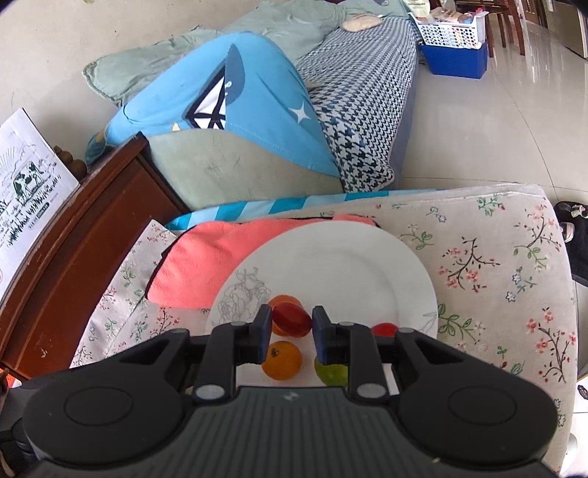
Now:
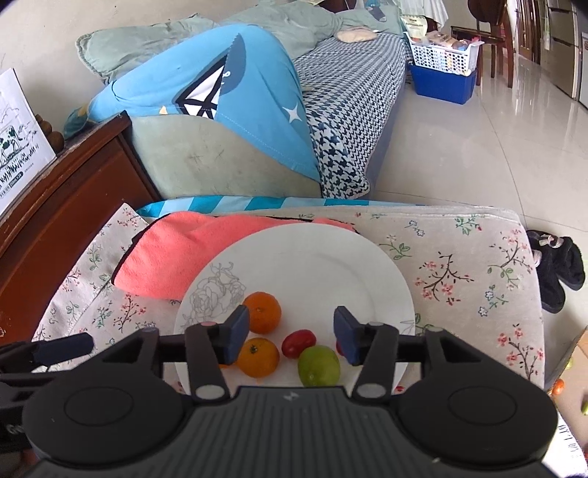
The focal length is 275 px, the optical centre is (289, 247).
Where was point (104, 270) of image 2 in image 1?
[138, 285]
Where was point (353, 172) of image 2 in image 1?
[373, 162]
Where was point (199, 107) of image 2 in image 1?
[208, 120]
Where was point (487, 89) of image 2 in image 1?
[501, 59]
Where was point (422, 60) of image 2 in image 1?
[432, 39]
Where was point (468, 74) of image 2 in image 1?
[478, 46]
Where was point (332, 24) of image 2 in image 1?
[335, 16]
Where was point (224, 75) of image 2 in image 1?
[226, 86]
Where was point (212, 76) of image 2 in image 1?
[215, 88]
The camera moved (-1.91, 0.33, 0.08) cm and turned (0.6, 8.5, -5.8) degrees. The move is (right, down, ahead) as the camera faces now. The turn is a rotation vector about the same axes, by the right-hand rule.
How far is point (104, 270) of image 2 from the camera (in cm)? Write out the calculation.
Same point in image 1: (138, 285)
Lens distortion: too large to triangulate
Estimated depth ≈ 34.3 cm
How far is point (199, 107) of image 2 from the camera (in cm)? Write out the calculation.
Same point in image 1: (208, 120)
Lens distortion: too large to triangulate
Estimated depth ≈ 30.7 cm
